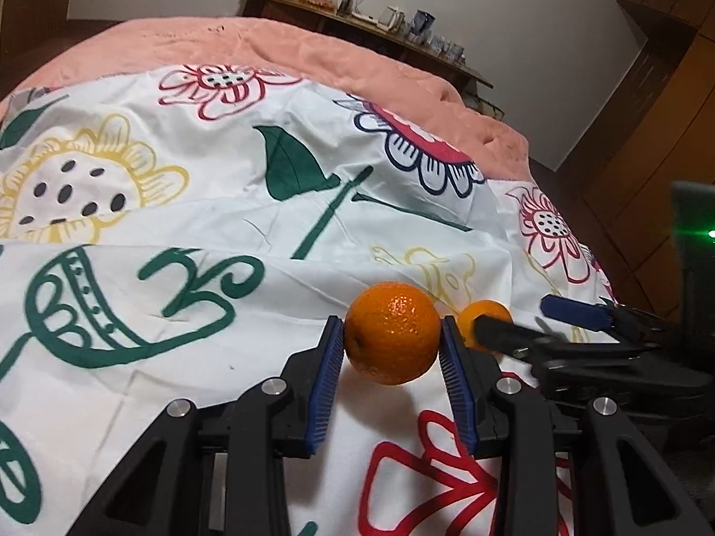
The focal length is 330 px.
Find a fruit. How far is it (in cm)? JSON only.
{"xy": [393, 328], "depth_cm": 11.1}
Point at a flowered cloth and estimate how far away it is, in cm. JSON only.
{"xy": [197, 276], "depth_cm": 12.9}
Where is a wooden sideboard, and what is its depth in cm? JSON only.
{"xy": [261, 4], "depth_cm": 177.3}
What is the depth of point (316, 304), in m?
0.153
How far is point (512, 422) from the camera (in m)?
0.065
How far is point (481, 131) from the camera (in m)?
0.908
